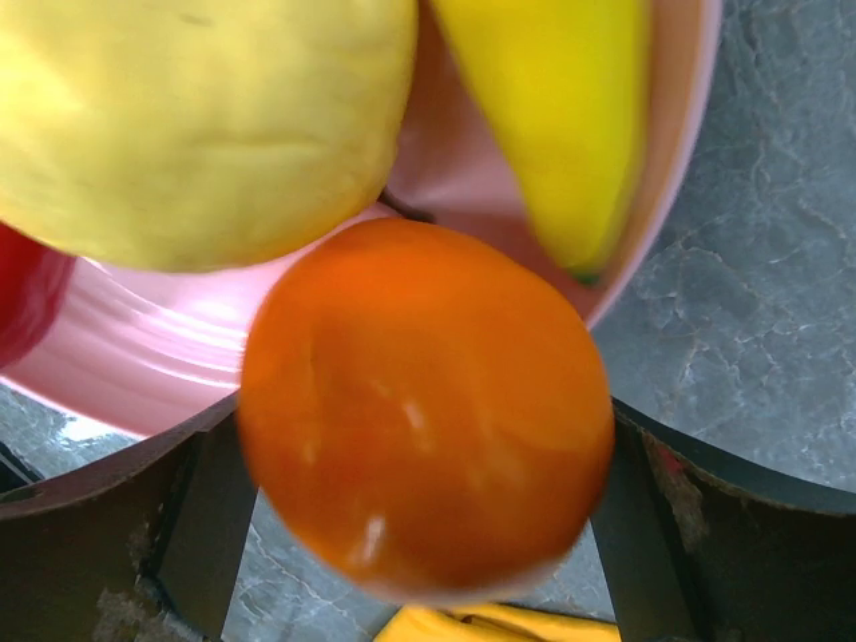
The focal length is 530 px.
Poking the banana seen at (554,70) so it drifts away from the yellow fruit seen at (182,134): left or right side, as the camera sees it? left
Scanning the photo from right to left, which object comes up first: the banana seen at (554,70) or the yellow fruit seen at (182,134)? the banana
